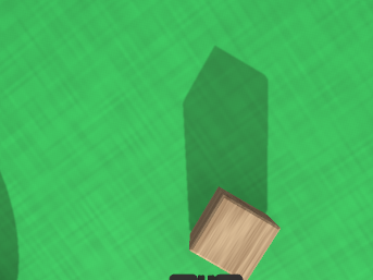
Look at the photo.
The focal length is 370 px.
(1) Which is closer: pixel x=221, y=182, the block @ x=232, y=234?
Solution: the block @ x=232, y=234
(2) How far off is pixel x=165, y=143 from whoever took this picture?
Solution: 206 millimeters
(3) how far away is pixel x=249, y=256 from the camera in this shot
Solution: 174 millimeters
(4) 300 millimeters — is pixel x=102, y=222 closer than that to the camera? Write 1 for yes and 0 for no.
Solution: 1
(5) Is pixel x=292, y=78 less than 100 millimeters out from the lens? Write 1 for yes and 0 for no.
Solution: 0
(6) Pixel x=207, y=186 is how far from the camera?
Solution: 206 millimeters
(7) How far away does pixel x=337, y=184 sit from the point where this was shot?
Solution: 205 millimeters
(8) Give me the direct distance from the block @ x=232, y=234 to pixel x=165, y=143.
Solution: 64 millimeters
